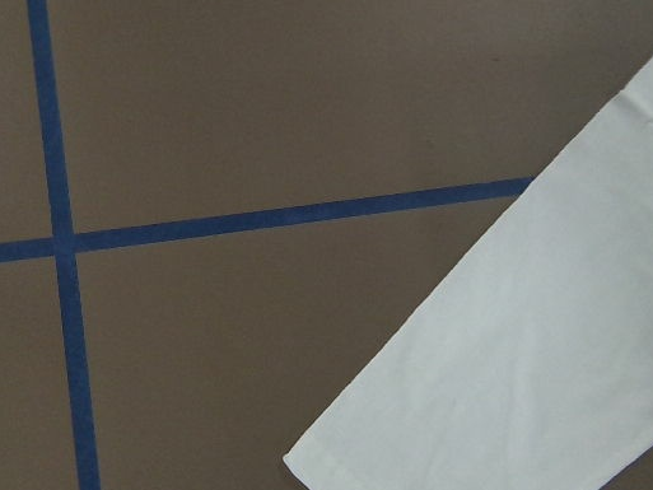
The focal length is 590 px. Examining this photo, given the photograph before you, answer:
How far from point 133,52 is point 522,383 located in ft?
0.924

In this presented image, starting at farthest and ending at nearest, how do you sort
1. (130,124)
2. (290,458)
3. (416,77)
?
(416,77)
(130,124)
(290,458)

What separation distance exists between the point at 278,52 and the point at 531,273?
0.629 feet

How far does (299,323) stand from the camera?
0.317 meters

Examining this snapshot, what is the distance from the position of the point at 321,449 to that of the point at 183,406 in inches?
2.92

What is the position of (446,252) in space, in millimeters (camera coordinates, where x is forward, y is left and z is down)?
(334, -68, 4)

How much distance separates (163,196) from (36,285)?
7.7 cm

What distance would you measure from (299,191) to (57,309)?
0.455 ft

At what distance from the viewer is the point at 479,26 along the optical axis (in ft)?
1.179

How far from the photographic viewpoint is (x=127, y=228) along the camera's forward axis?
315 millimetres

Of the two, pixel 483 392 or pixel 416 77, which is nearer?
pixel 483 392

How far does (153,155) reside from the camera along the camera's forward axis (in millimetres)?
322

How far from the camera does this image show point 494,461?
314 mm

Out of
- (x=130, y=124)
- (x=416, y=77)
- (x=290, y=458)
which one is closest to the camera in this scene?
(x=290, y=458)

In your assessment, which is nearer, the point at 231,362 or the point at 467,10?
the point at 231,362

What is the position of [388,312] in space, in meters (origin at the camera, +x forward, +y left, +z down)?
(0.324, -0.034, 0.037)

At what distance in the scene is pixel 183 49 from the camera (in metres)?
0.334

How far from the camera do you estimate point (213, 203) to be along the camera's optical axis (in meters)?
0.322

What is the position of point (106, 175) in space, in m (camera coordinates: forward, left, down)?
(0.318, 0.116, -0.037)

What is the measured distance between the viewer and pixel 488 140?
0.348 metres

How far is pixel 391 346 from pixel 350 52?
0.559 ft

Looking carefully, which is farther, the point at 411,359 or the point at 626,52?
the point at 626,52

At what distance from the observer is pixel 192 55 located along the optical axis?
1.097 ft
